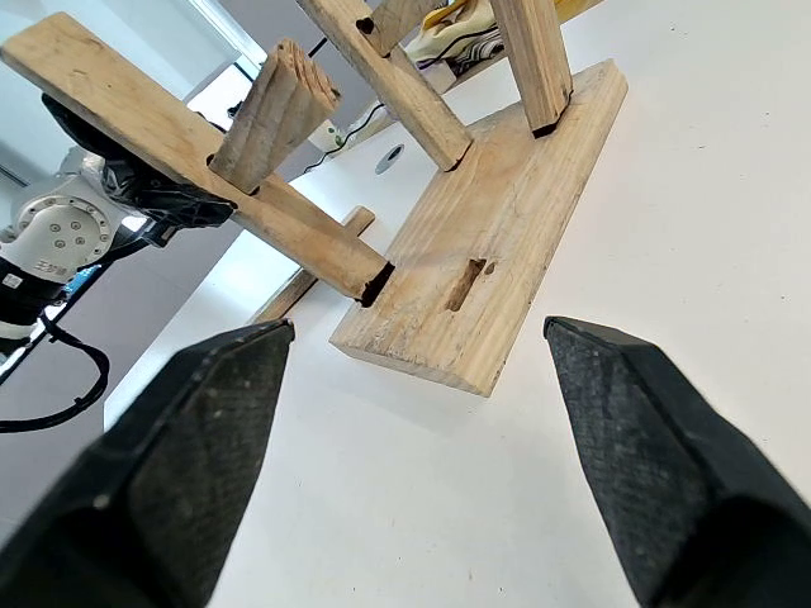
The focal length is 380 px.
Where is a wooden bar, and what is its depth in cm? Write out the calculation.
Position in the image: (393, 76)
Endpoints: (372, 87), (406, 57)
Apparent size = √((406 - 372)² + (87 - 57)²) = 45 px
True size ≈ 3.2 cm
Distance = focal length × true size / apparent size = 380 × 3.2 / 45 = 27.0 cm
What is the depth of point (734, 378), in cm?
12.2
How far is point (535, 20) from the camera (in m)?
0.203
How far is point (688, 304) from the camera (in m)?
0.144
